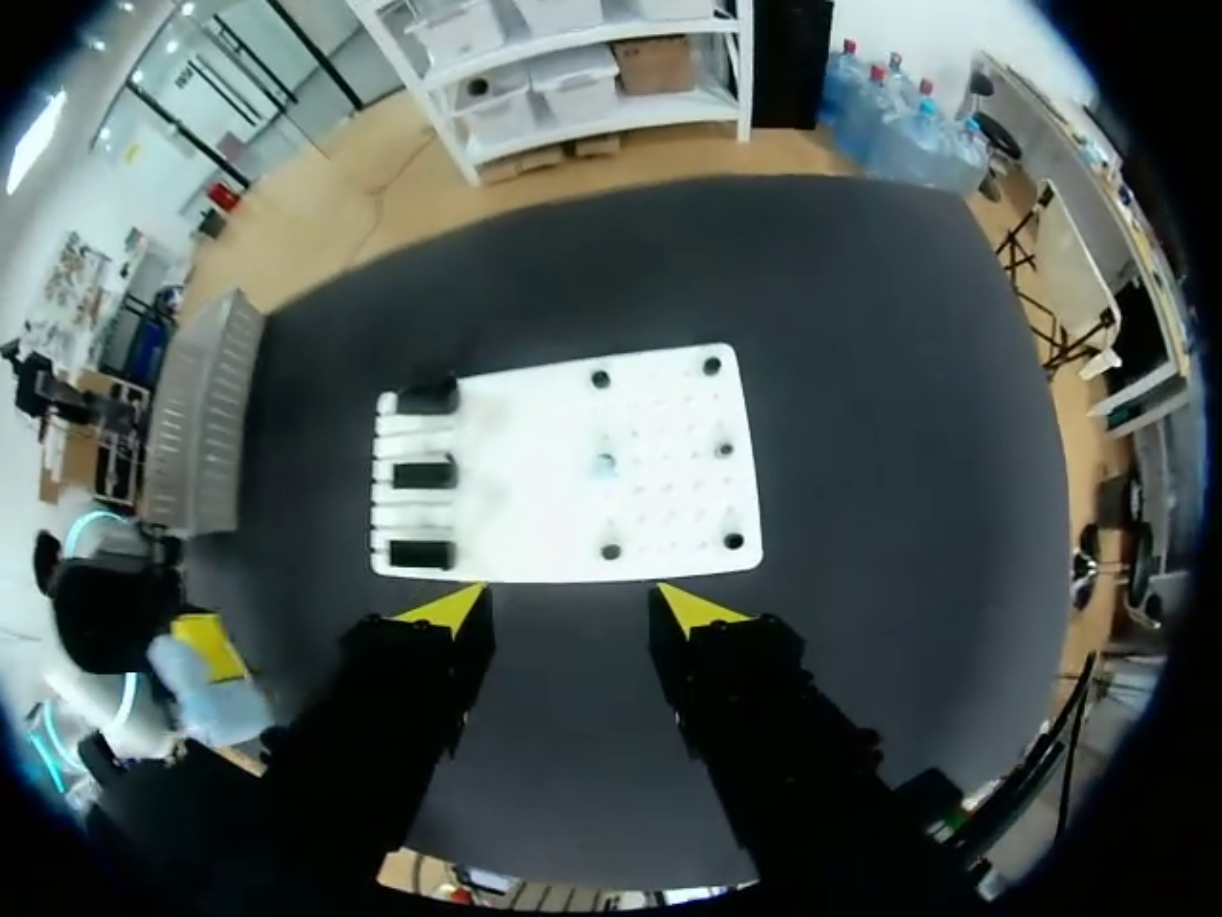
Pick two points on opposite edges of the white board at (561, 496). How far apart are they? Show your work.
Actual size ≈ 15.8 cm
Edges: (546, 365), (571, 582)
Apparent size = √((571 - 546)² + (582 - 365)²) = 218 px
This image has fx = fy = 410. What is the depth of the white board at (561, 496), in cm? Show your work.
Distance = focal length · actual size / apparent size = 410 · 15.8 / 218 = 29.7 cm
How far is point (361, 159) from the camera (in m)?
1.766
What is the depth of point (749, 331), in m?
0.279
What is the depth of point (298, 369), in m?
0.378
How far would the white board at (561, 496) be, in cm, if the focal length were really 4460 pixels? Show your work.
Distance = focal length · actual size / apparent size = 4460 · 15.8 / 218 = 323.2 cm
